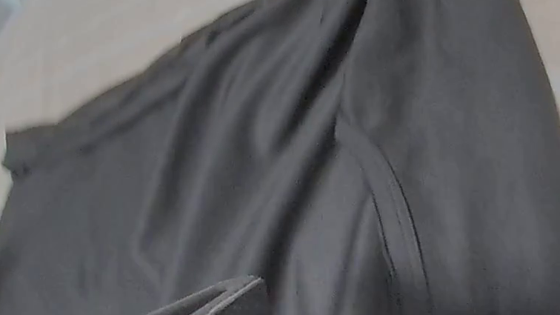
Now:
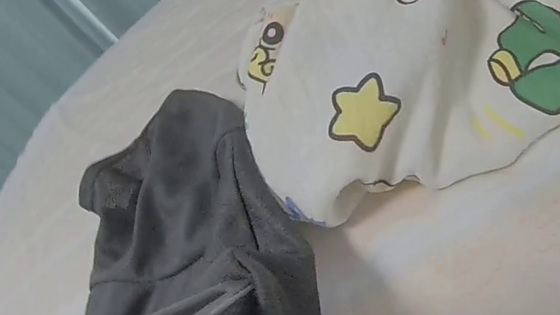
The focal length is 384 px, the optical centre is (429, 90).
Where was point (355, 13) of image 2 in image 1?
out of view
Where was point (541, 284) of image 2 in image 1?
out of view
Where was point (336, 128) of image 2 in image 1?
out of view
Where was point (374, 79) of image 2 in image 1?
out of view
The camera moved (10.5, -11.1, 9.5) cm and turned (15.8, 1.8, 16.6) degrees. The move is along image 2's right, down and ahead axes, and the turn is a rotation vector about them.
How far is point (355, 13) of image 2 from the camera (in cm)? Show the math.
Same point in image 1: out of view, so can't triangulate
Depth ≈ 12.6 cm
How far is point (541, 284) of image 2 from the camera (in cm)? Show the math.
Same point in image 1: out of view, so can't triangulate
Depth ≈ 9.5 cm
